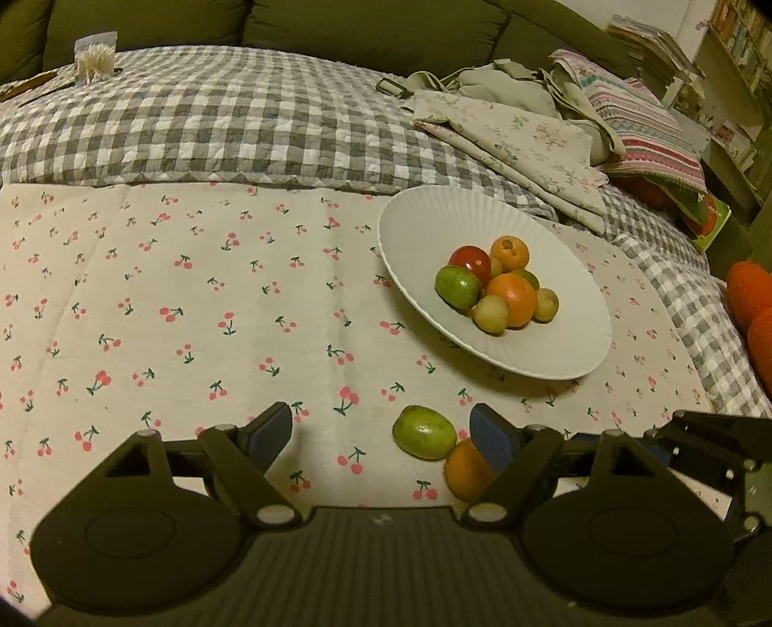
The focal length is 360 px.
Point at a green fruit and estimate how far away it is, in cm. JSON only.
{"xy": [423, 431], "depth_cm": 18.3}
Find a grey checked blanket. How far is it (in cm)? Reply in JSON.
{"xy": [217, 115], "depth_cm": 28.6}
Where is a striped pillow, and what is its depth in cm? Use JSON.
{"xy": [641, 126], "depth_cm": 47.4}
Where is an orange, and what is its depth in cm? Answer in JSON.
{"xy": [464, 470], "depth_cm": 17.2}
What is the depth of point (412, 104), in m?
0.421
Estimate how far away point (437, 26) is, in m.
0.592
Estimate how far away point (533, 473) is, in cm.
7.5
